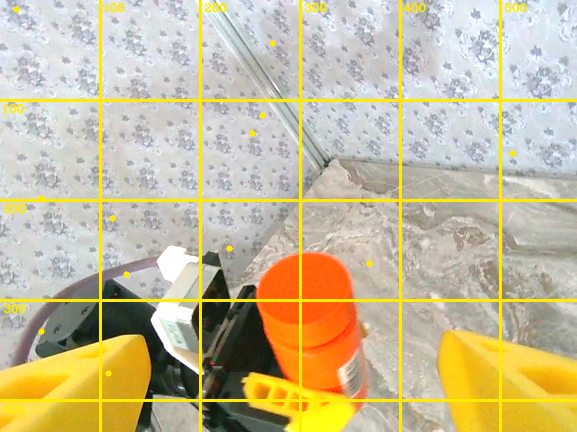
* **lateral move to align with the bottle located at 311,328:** 1.0 cm right
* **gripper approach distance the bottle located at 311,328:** 5.9 cm
